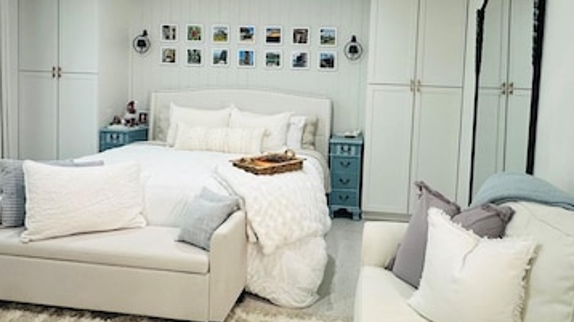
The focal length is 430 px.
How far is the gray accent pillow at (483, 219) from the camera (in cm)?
182.9
